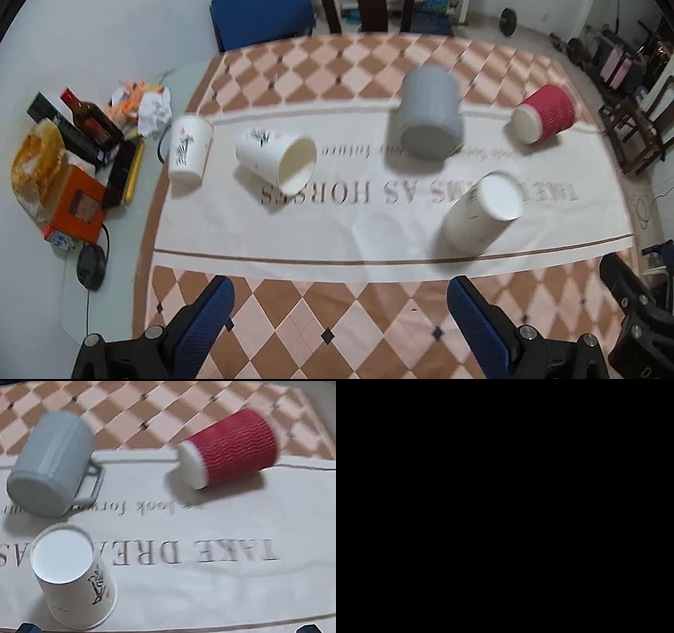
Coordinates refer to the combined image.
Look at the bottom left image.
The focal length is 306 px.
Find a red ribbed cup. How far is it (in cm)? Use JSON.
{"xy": [229, 450], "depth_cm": 32.8}
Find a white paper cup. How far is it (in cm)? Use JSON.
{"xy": [74, 583], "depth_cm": 21.8}
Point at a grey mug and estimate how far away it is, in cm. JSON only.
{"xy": [53, 472], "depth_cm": 28.8}
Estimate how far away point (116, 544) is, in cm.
32.6
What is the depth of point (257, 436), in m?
0.330
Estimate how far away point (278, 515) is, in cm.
36.3
